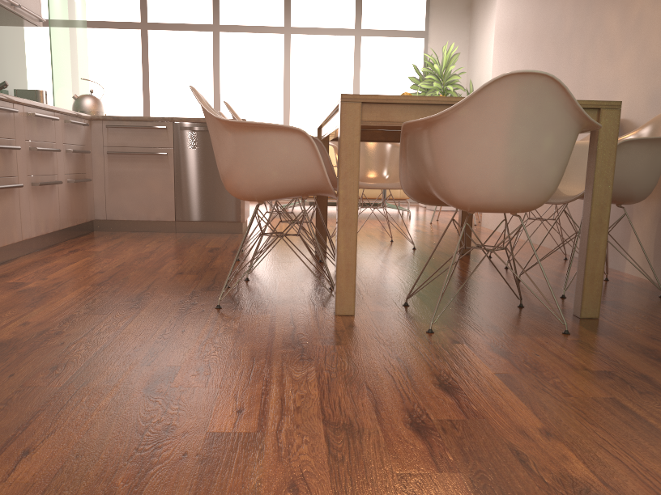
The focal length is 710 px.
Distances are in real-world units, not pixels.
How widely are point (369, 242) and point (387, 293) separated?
2174 millimetres

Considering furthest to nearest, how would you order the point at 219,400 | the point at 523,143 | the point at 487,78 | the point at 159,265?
the point at 487,78 > the point at 159,265 > the point at 523,143 > the point at 219,400

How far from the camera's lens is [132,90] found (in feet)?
34.8

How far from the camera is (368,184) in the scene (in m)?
4.90

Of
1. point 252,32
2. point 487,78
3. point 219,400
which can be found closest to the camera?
point 219,400

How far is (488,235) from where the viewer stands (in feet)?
20.1

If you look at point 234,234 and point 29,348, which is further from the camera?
point 234,234

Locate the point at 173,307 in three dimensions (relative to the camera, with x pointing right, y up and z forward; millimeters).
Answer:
(-615, -237, 2784)

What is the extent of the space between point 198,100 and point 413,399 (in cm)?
157

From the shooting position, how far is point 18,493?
1.18 m

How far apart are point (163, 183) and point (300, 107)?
5345mm

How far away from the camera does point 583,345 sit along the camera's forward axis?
233 cm

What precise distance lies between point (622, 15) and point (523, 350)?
2.83 m

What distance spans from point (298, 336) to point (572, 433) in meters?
1.05

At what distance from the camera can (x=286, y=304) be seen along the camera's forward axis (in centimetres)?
291

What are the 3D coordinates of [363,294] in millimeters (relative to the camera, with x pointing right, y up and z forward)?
(145, -211, 3172)

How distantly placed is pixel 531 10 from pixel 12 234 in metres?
4.25

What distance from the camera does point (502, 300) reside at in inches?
123

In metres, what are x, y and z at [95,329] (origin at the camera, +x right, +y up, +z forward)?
(-0.80, -0.28, 2.39)

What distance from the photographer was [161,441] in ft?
4.69

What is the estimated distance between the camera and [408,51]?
1077 centimetres

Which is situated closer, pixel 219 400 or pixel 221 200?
pixel 219 400

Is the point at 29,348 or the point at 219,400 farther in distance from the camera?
the point at 29,348
